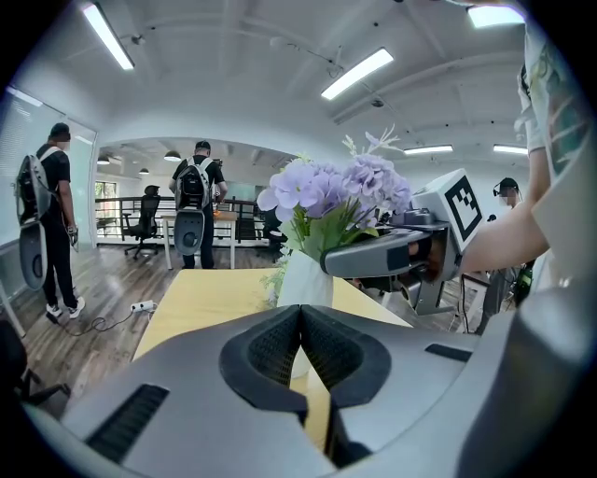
depth from camera for the spot at x=261, y=122
[a] 11.8 metres
[b] 2.7 metres
[c] 24.8 metres
[d] 5.6 metres
-> [b] 2.7 metres
depth from camera for the spot at x=285, y=133
[a] 0.7 metres
[b] 3.0 metres
[c] 6.2 metres
[d] 1.4 metres
-> [b] 3.0 metres
depth from camera for the spot at x=356, y=138
[a] 3.9 metres
[b] 6.1 metres
[c] 15.2 metres
[d] 9.6 metres
-> [a] 3.9 metres
depth from camera for the spot at x=219, y=253
[a] 10.0 metres
[b] 5.0 metres
[c] 2.5 metres
-> [c] 2.5 metres
depth from camera for the spot at x=307, y=112
[a] 3.0 metres
[b] 1.7 metres
[c] 1.0 metres
[d] 0.6 metres
-> [a] 3.0 metres
depth from camera for the spot at x=269, y=233
[a] 4.4 metres
[b] 1.5 metres
[c] 0.9 metres
[d] 2.6 metres
-> [d] 2.6 metres
Between the spot at x=307, y=112 and the spot at x=219, y=253, how far is it?
[a] 1.0 metres
[b] 0.5 metres
[c] 4.1 metres
[d] 2.0 metres
-> [c] 4.1 metres
The spot at x=269, y=233 from the spot at x=285, y=133, distance?
[a] 1.6 metres
[b] 3.9 metres
[c] 1.0 metres
[d] 2.5 metres
-> [d] 2.5 metres
